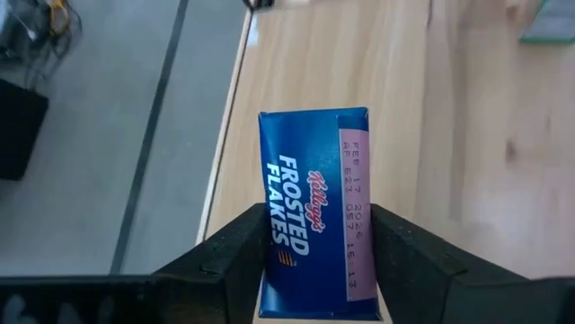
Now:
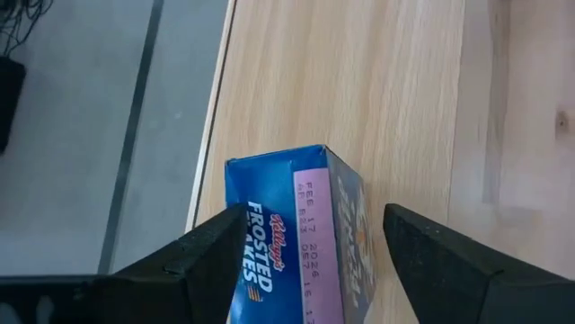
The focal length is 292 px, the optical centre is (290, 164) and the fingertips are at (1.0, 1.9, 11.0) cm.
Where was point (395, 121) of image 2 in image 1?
[373, 149]
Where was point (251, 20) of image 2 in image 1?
[256, 69]
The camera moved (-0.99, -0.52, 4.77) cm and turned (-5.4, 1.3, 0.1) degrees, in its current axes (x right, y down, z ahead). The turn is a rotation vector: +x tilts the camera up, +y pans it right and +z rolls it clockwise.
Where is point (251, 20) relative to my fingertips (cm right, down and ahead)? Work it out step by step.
Same point in image 1: (256, 69)
Lens distortion: small
Corrected for the turn = (256, 69) rotated by (5.4, -1.3, -0.1) degrees = (248, 37)
Shift in y = 37 - 20 = 17 px
Pixels from centre = 37 - 164 = -127 px
Depth = (focal length * move down - pixels from centre * move ahead) / shift = (292 * (-0.52) - (-127) * 4.77) / 17 = (-151.84 - (-605.79)) / 17 = 453.95 / 17 = 26.7 cm
Right of the camera = (x - centre x) * depth / focal length = (251 - 290) * 26.7 / 292 = -3.6 cm
Down from the camera = (y - centre y) * depth / focal length = (20 - 164) * 26.7 / 292 = -13.2 cm
Offset = (right, down, depth) - fingertips = (-3.6, -13.2, 26.7) - (1.0, 1.9, 11.0) = (-4.6, -15.1, 15.7) cm
Between the fingers? no
